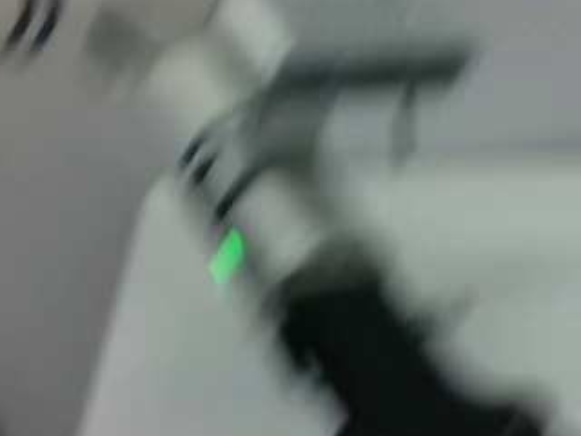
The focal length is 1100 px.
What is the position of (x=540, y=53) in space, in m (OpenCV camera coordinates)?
(0.173, -0.114, 0.757)

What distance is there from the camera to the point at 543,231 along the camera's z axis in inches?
26.43

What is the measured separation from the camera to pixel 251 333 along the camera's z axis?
0.63m

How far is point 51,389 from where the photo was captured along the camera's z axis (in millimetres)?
1033

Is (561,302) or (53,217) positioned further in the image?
(53,217)

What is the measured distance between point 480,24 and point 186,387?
32.5 centimetres

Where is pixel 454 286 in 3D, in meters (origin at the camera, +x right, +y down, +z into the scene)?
(0.096, 0.040, 0.639)

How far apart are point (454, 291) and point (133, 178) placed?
31.7 centimetres

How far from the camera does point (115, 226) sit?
34.99 inches

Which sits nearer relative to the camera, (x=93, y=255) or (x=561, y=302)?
(x=561, y=302)

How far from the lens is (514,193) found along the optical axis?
2.322ft

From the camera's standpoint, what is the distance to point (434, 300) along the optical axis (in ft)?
2.07

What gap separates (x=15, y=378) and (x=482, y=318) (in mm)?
555

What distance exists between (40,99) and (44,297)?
8.17 inches

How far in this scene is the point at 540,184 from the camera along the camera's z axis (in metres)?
0.71

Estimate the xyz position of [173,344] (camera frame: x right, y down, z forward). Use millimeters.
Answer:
(-66, 72, 627)

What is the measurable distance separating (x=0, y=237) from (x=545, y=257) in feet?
1.52

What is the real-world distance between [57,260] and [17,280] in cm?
4.5

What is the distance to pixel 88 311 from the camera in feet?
3.14

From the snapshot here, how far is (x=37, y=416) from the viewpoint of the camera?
41.76 inches
